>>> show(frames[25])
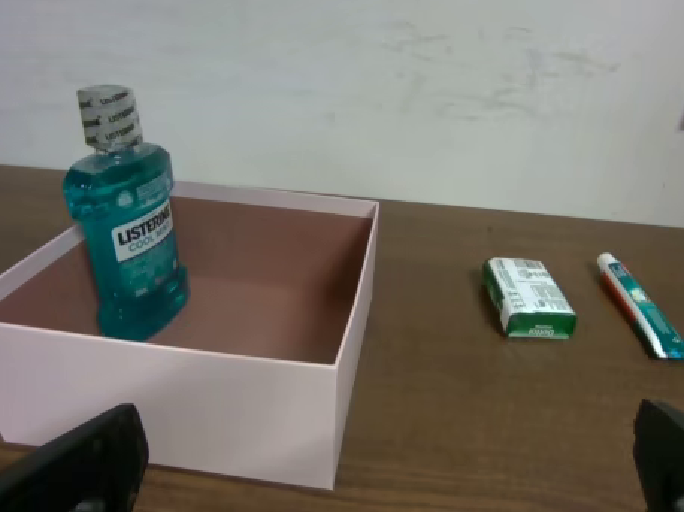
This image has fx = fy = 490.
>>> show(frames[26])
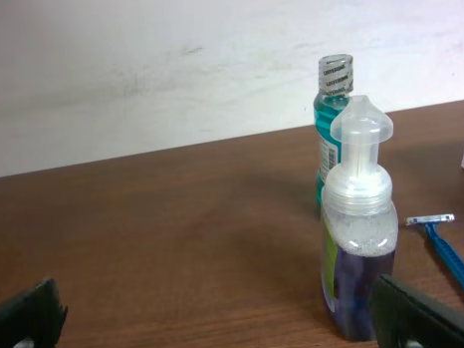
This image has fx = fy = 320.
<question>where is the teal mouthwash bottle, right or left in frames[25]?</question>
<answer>Left</answer>
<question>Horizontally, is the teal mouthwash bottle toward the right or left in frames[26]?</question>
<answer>Right</answer>
